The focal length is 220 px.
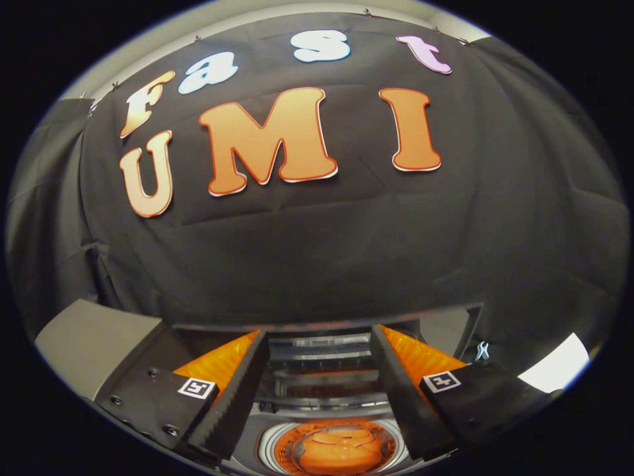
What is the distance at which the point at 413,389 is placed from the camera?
0.061 metres

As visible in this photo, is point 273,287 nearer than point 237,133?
No

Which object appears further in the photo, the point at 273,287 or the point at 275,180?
the point at 273,287

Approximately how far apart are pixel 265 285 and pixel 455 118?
0.907 m

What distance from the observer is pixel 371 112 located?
0.509 metres

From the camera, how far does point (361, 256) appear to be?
63.7cm

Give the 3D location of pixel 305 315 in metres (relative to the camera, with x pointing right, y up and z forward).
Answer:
(-0.041, -0.312, 0.714)

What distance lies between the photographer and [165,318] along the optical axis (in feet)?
2.645

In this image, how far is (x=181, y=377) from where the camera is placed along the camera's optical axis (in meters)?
0.062

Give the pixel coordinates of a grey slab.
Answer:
(88, 336)

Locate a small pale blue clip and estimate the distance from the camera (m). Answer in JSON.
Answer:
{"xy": [481, 352], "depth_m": 0.728}

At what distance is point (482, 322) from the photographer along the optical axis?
71.3 centimetres

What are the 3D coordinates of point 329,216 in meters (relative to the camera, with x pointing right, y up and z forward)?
(0.036, 0.069, 0.604)

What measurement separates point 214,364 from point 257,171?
1.888 feet

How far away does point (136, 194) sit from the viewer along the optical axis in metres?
0.613

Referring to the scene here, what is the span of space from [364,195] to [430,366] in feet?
1.808

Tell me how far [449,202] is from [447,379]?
659 mm

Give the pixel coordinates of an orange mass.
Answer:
(342,453)

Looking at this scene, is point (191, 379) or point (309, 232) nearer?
point (191, 379)

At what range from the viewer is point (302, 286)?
67.8 cm
